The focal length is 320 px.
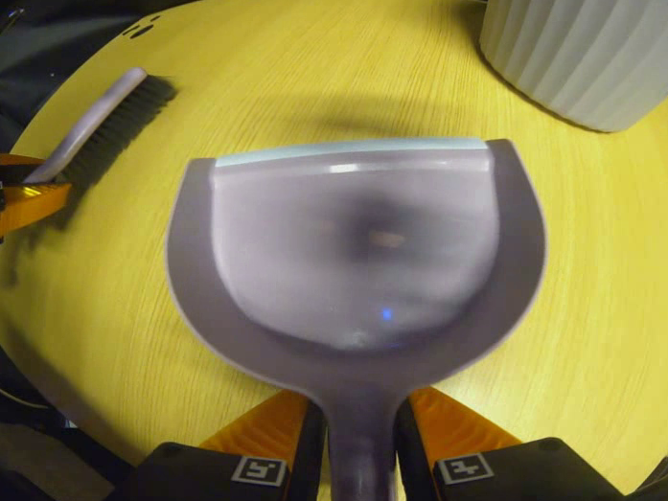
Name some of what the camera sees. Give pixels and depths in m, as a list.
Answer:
- dustpan (358, 253): 0.161 m

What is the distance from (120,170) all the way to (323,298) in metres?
0.234

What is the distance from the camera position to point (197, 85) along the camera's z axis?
241 millimetres

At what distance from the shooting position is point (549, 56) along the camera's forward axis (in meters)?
0.136

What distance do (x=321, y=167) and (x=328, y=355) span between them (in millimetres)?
114

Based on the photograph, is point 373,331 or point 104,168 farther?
point 104,168

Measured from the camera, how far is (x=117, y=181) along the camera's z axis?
22.2 centimetres

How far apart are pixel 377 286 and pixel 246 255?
2.92 inches

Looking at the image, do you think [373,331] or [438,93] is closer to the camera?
[373,331]

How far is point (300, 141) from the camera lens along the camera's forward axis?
0.208m

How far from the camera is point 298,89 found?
8.82 inches

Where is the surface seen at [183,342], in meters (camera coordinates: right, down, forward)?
(-0.101, 0.069, 0.178)

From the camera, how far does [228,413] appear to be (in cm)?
16.1

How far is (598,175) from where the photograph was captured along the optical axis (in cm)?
17.7

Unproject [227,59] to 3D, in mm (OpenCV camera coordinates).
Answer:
(-116, -226, 249)

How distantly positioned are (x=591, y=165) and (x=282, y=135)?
257mm

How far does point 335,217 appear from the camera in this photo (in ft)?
0.538

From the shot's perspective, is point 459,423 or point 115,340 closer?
point 459,423
